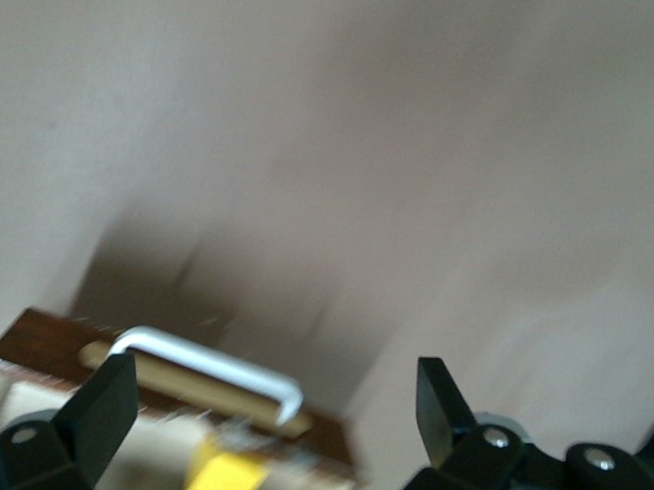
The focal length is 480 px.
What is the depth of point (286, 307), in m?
0.571
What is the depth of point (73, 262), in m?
0.523
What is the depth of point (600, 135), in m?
0.552
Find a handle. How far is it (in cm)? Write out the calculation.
Location: (157, 342)
Edges: (122, 334), (299, 407)
Size in pixels = sqrt((299 - 122)**2 + (407 - 334)**2) = 191 px
Actual size ~ 17.3 cm
Depth = focal length * actual size / size in pixels = 480 * 17.3 / 191 = 43.5 cm
